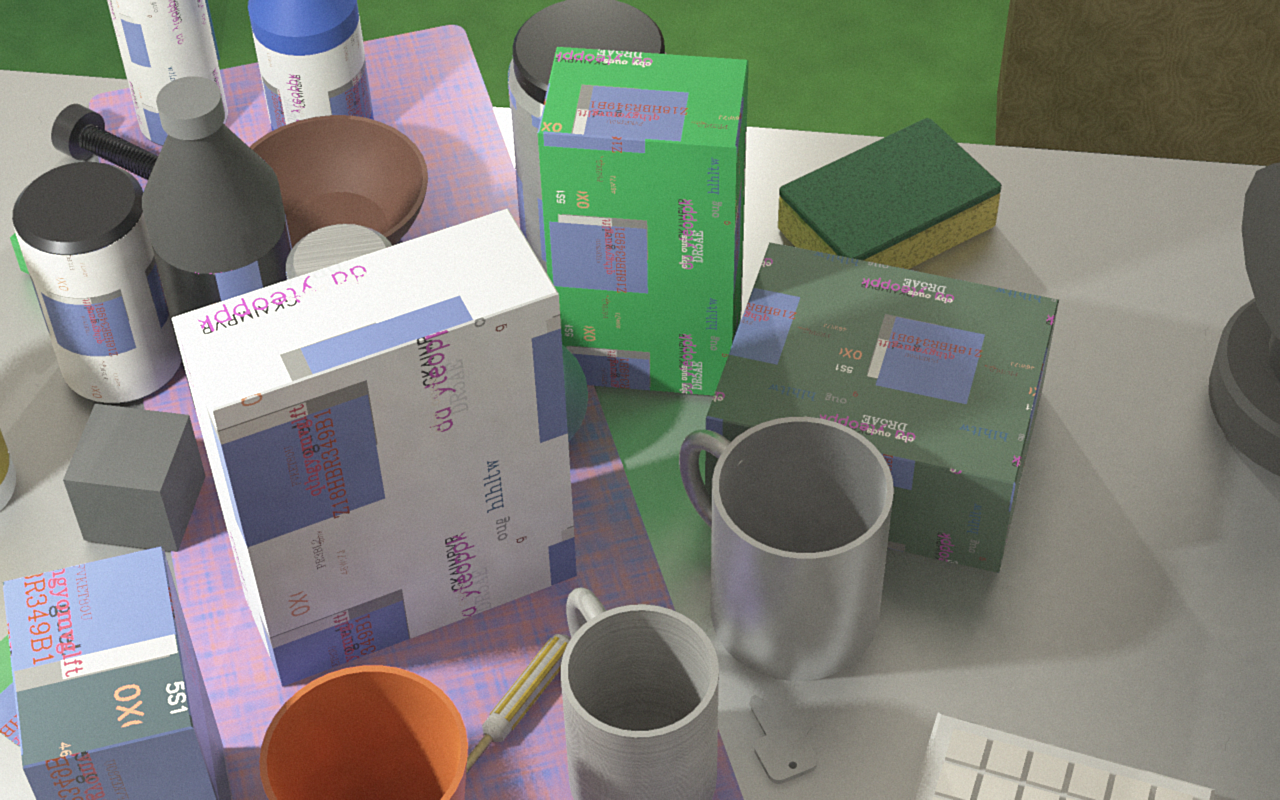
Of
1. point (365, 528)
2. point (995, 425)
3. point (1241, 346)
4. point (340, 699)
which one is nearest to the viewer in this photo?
point (340, 699)

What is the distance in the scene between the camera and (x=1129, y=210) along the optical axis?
1.265 m

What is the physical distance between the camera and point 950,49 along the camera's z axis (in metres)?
2.757

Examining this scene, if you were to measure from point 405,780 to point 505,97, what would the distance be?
5.960ft

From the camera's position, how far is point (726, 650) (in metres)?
1.072

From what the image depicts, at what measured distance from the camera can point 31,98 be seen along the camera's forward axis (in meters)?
1.343

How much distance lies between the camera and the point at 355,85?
1.270 meters

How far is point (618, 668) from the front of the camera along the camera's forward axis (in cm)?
101.0

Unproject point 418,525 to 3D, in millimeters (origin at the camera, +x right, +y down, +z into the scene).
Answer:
(-102, 58, 1016)

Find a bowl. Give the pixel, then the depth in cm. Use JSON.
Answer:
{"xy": [346, 175], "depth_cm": 127.6}

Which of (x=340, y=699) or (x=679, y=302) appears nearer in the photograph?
(x=340, y=699)

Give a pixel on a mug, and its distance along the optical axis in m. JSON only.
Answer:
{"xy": [796, 511], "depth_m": 1.090}

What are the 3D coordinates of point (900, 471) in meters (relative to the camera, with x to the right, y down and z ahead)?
(0.126, 0.034, 1.062)

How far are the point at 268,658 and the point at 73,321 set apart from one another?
20.6 centimetres

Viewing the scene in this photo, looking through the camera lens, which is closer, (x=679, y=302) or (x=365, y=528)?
(x=365, y=528)

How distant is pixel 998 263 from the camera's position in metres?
1.239

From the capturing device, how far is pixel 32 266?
3.633ft

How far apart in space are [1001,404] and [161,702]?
1.433 feet

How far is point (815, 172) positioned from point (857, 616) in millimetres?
309
